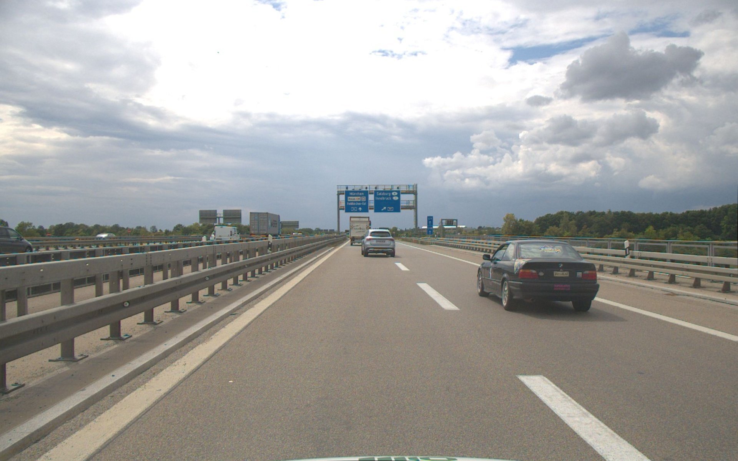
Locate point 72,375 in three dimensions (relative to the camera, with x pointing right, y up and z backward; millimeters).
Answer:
(-2964, -1387, -6079)

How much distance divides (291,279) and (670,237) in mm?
12152

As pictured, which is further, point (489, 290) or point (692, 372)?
point (489, 290)

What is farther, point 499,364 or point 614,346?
point 614,346

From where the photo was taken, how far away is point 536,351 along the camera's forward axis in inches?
312

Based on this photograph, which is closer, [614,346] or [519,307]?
[614,346]

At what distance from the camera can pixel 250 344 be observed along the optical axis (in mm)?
8228

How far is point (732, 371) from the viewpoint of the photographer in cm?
686

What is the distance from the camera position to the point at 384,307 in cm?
1204

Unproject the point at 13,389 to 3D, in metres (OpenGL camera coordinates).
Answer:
(-3.16, -1.36, -5.42)

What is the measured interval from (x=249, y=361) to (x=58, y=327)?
2089 mm

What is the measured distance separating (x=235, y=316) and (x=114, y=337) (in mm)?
2849

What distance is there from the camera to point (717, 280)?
56.6 feet

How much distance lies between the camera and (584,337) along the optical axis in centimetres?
889

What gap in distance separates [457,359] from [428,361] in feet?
1.21

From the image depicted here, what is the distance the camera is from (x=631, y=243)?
20476 mm

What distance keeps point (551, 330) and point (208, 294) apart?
24.1ft

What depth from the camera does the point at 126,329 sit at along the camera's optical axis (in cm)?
864

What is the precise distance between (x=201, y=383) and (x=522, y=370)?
3391 millimetres

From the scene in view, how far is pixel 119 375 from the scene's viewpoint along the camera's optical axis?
6.12m

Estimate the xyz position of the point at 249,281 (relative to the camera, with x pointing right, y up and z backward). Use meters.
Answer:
(-3.35, -1.40, -16.59)

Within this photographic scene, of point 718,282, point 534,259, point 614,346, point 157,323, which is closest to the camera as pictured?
point 614,346

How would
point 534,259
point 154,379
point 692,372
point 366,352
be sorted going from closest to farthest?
1. point 154,379
2. point 692,372
3. point 366,352
4. point 534,259
